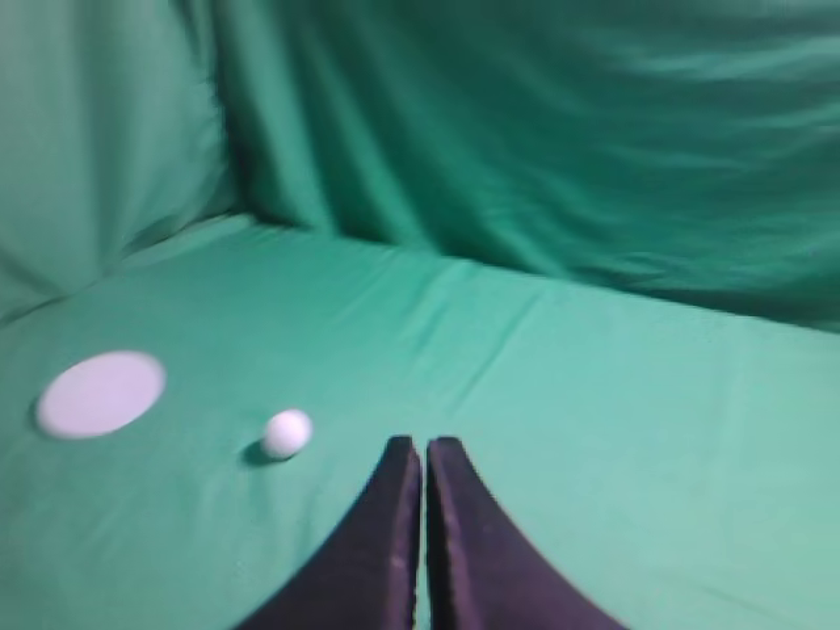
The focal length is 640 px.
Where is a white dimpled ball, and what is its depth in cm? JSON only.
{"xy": [286, 436], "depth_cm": 58.7}
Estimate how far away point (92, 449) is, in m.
0.645
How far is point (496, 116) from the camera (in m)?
0.797
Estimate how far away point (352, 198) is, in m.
0.976
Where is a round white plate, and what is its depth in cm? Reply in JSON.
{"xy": [112, 387], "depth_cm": 71.3}
